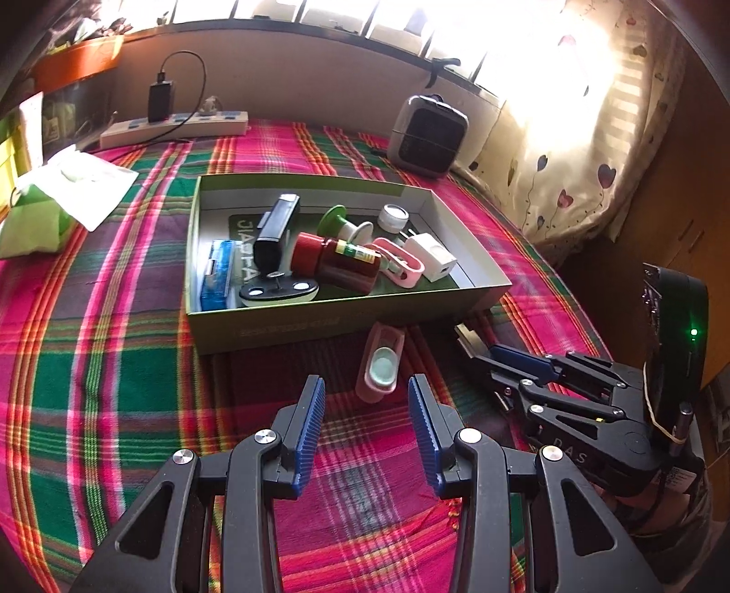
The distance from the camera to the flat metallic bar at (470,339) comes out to one hundred ninety-five millimetres.
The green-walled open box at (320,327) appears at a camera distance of one hundred fifty-five millimetres.
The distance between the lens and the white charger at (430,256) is two hundred thirty millimetres.
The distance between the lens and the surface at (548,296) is three hundred nineteen millimetres.
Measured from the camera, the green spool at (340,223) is two hundred eight millimetres away.
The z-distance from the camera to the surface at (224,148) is three hundred millimetres.
